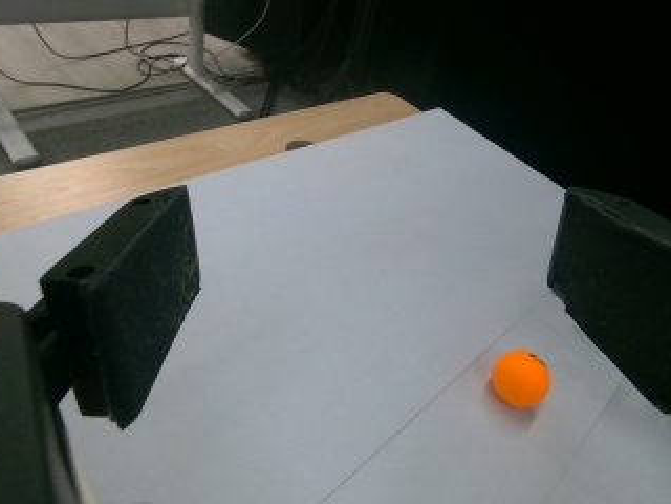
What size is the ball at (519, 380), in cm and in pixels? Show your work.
True size ≈ 4.2 cm
Edge pixels: (499, 401), (540, 359)
Size in the image = sqrt((540 - 499)^2 + (401 - 359)^2) = 59 px
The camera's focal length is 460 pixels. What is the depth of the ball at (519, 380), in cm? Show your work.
Distance from the camera = focal length * true size / size in the image = 460 * 4.2 / 59 = 32.7 cm
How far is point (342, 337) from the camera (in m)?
0.351
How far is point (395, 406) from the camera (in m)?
0.317
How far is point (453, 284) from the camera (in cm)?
42.2
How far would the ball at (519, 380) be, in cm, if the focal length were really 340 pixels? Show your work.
Distance from the camera = focal length * true size / size in the image = 340 * 4.2 / 59 = 24.2 cm
